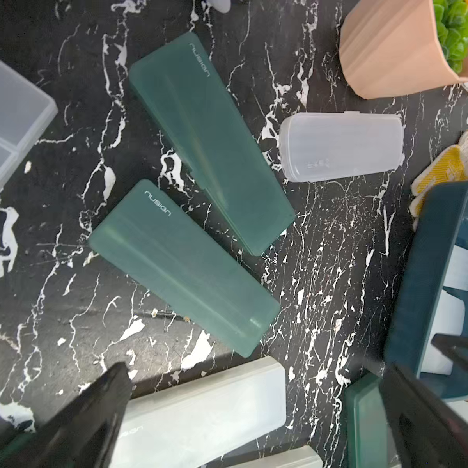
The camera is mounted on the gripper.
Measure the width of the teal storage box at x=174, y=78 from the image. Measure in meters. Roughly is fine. 0.07 meters
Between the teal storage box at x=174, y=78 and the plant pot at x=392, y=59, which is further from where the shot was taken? the plant pot
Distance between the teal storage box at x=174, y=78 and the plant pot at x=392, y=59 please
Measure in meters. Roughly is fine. 0.23 meters
